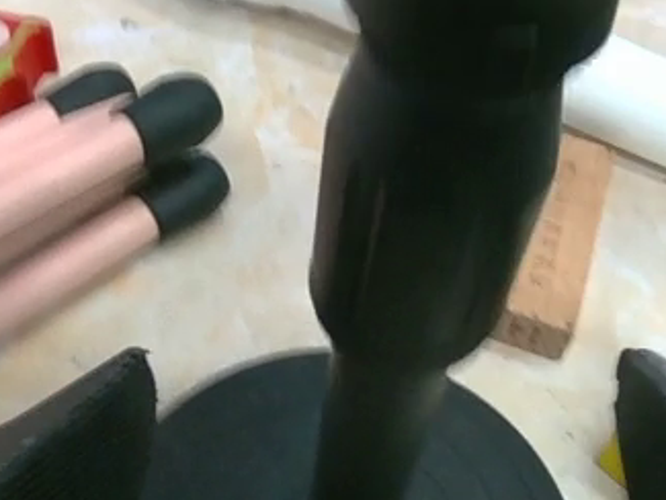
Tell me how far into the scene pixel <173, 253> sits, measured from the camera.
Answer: Depth: 25.1 cm.
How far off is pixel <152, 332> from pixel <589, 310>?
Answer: 12.2 cm or so.
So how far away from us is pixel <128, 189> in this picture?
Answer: About 23.6 cm.
